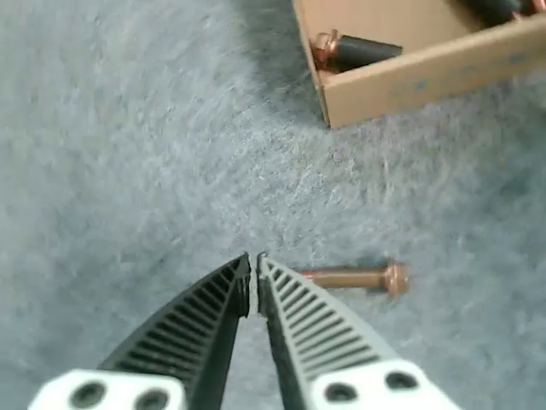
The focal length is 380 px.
Find the distance between the point at x=289, y=223 and the camera. Measure in m.
around 0.219 m

Find the distance between the copper bolt at x=350, y=277 and the camera. Measure in m.
around 0.200 m

Find the distance between the point at x=225, y=285 and the camera. Measure in m.
around 0.115 m

Find the distance between the point at x=53, y=333 and the camera. Measure in m.
around 0.246 m

Find the distance between the point at x=388, y=256 and the camera. Measure in m.
around 0.202 m

Find the distance between the point at x=238, y=67 and the camera. Measure in m.
around 0.245 m

So is the point at x=408, y=301 further from the camera than 0.1 m, would you say? True or false?
true

